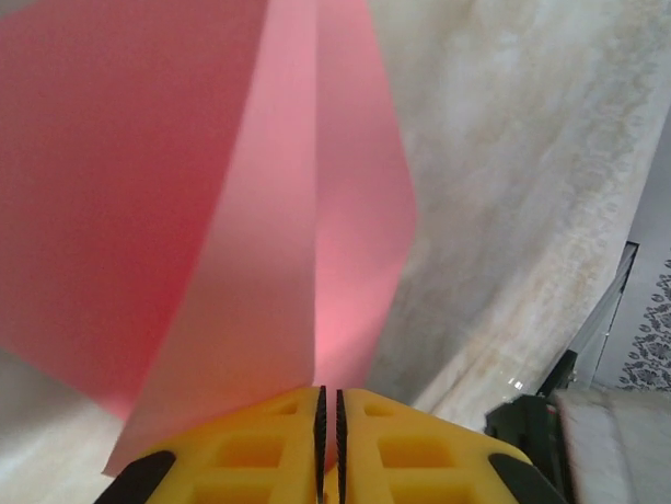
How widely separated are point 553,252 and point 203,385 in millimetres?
267

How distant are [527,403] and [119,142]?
0.492ft

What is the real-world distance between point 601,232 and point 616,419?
0.355 meters

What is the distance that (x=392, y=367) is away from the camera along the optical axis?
181 mm

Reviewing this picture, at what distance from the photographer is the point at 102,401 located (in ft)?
0.291

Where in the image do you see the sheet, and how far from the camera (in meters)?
(249, 259), 0.103 meters

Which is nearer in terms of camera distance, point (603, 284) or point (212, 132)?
point (212, 132)

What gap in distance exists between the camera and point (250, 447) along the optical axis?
71 mm

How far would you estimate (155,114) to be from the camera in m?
0.077

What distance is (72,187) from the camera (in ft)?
0.235

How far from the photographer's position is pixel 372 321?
0.508 feet

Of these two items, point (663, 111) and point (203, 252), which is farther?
point (663, 111)

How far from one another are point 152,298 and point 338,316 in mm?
64

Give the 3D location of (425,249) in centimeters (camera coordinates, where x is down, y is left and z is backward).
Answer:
(-0.1, -3.4, -16.6)

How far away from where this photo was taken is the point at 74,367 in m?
0.082

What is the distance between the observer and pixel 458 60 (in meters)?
0.139

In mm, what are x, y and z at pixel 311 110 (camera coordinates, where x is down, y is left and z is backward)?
(-34, 6, -103)

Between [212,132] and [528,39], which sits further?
[528,39]
